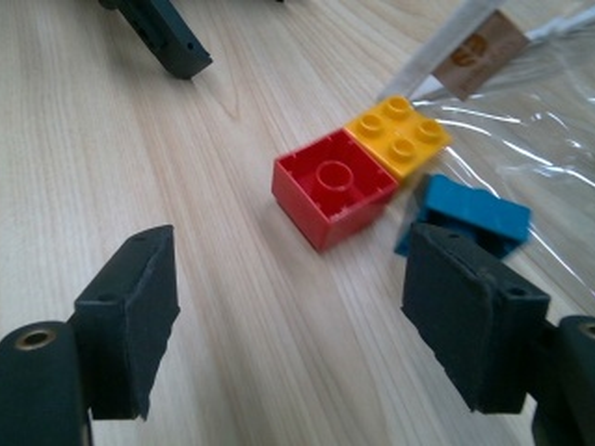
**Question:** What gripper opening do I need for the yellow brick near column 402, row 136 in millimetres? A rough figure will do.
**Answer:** 30 mm.

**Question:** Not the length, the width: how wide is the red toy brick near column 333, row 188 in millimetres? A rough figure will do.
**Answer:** 36 mm.

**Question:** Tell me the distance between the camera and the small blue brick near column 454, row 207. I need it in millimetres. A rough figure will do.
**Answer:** 125 mm.

